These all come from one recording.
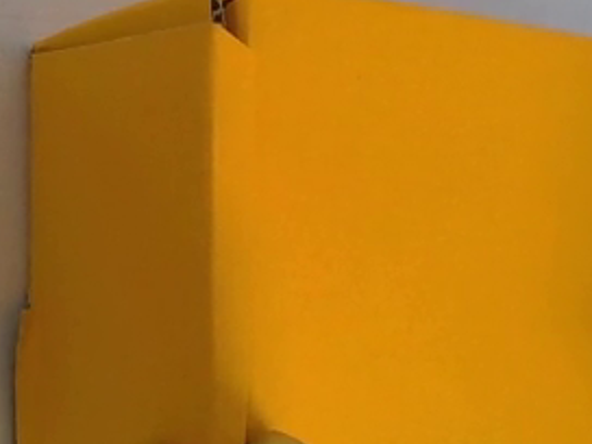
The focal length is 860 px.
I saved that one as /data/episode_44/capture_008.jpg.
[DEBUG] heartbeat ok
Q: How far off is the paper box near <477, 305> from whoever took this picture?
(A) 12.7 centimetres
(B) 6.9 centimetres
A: A
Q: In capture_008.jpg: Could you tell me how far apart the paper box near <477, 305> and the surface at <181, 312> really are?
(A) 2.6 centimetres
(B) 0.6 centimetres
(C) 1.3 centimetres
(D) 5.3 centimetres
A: D
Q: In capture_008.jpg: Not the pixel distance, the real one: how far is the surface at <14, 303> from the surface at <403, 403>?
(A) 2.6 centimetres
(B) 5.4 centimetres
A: B
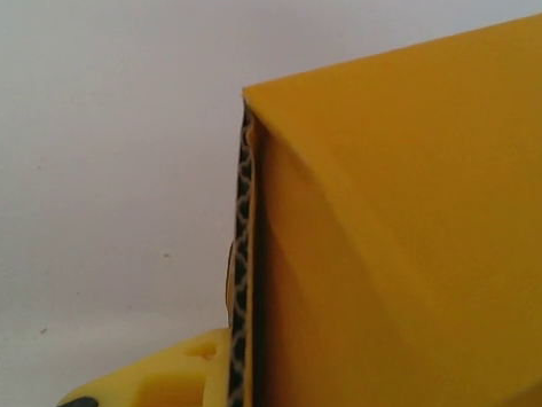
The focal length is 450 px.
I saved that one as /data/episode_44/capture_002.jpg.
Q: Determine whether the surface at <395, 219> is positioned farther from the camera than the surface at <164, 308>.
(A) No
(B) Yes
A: A
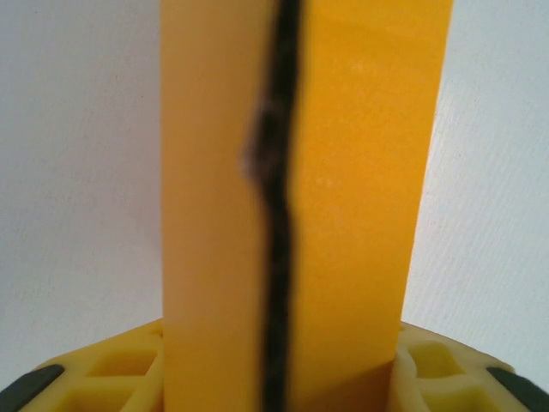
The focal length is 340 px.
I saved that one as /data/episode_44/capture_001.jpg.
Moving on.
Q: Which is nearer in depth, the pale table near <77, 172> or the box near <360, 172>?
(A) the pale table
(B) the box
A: B
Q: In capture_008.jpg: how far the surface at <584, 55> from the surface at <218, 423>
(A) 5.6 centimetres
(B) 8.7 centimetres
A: B
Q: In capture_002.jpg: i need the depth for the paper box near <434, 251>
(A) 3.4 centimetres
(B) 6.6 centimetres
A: B
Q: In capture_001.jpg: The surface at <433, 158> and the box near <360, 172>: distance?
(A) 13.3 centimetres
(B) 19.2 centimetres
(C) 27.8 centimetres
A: A
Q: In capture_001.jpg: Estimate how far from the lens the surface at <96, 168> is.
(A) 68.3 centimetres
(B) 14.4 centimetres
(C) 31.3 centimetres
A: B
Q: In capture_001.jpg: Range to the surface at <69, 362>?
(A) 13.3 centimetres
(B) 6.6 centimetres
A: B
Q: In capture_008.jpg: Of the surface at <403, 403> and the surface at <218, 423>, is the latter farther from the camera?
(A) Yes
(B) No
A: B
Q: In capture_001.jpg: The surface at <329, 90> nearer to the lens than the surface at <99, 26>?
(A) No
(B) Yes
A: B
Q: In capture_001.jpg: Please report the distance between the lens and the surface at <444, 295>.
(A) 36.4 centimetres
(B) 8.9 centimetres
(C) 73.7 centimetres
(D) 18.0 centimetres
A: D
